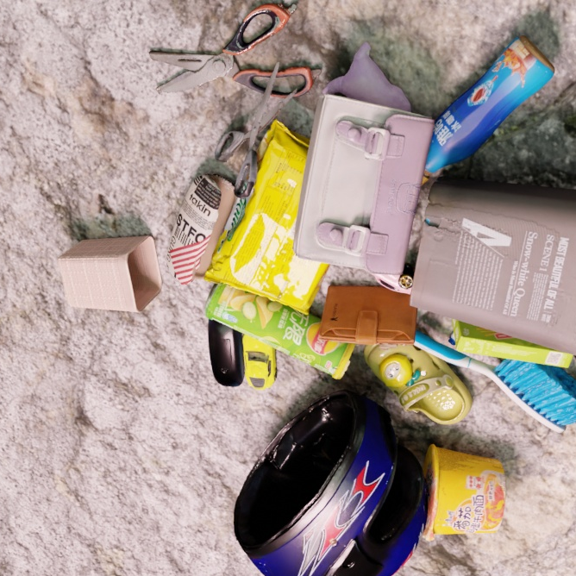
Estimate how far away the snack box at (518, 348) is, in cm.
108.1
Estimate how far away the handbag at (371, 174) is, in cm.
96.4
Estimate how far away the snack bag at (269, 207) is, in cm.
105.6
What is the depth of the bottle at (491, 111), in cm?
97.8
